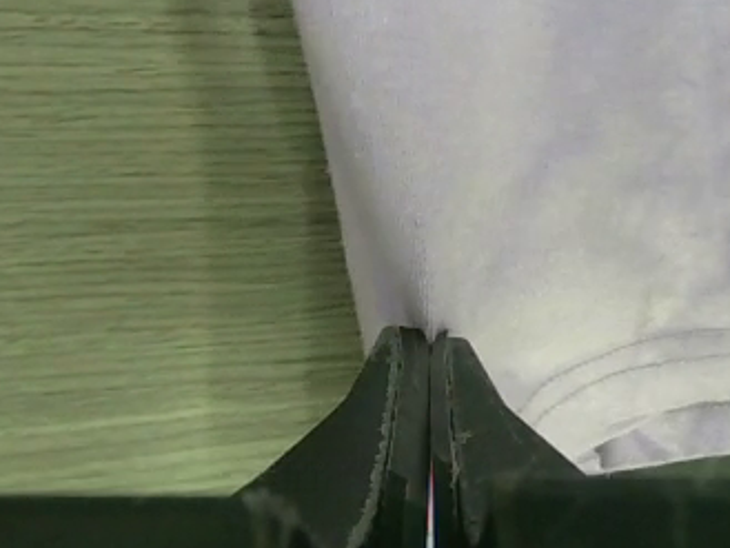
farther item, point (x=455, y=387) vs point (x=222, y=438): point (x=222, y=438)
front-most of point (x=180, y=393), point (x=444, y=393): point (x=444, y=393)
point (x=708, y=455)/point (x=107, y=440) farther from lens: point (x=708, y=455)
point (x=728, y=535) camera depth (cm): 3.2
